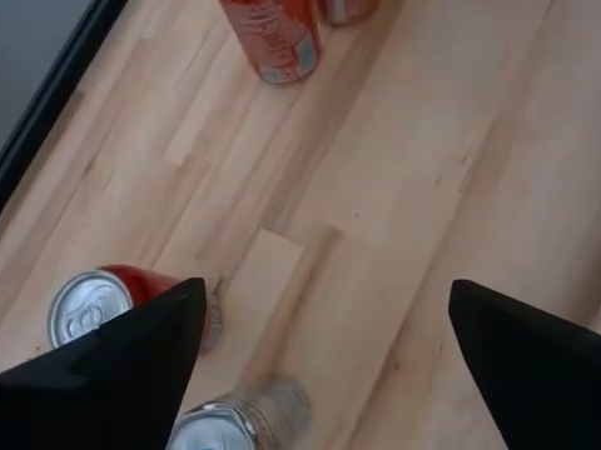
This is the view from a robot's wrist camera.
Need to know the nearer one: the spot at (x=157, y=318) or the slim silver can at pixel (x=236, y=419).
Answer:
spot at (x=157, y=318)
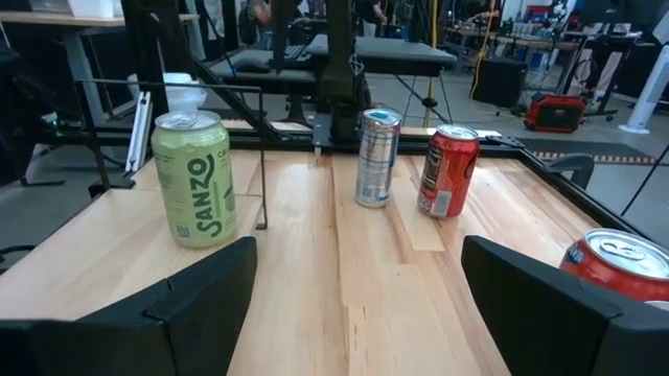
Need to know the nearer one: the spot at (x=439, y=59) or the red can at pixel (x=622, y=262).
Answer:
red can at pixel (x=622, y=262)
